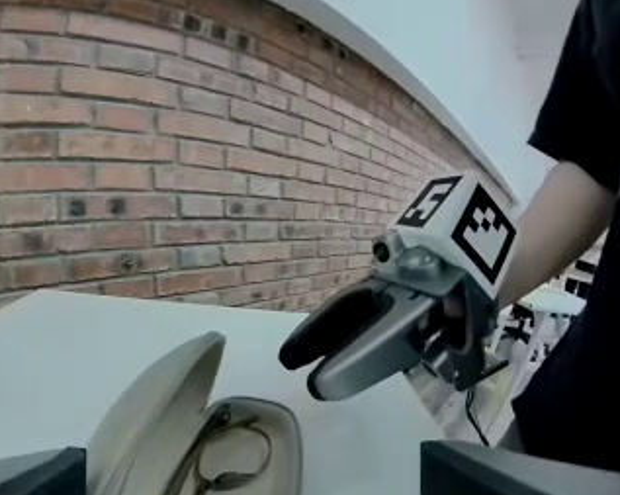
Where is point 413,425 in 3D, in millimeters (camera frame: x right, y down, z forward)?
(105, 165, 247)

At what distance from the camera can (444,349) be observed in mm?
216

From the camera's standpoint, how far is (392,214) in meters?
1.33

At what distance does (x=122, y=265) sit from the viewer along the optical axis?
534 mm

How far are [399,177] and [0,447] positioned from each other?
144.5 centimetres

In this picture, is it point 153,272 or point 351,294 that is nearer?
point 351,294

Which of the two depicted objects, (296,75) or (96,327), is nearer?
(96,327)

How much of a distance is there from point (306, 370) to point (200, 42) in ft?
2.30

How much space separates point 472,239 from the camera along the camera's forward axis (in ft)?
0.62

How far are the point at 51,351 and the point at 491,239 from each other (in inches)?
17.45

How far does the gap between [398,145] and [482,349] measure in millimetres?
1195

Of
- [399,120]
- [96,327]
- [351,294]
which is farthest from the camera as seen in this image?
[399,120]

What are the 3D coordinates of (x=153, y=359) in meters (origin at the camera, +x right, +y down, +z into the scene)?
(-0.175, 0.122, 0.284)

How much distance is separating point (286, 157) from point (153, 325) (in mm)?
605

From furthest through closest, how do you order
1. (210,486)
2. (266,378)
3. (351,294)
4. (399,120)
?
(399,120)
(266,378)
(351,294)
(210,486)

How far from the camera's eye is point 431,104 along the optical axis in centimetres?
126.9

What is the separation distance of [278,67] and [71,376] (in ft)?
2.72

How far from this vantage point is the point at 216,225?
693mm

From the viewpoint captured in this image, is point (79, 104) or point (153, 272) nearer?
point (79, 104)

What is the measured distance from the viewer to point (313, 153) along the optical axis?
904mm

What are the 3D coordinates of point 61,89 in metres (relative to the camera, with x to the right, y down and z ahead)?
(-0.422, -0.310, 0.403)

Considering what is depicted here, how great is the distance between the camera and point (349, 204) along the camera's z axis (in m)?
1.08

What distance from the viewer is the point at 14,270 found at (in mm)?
376
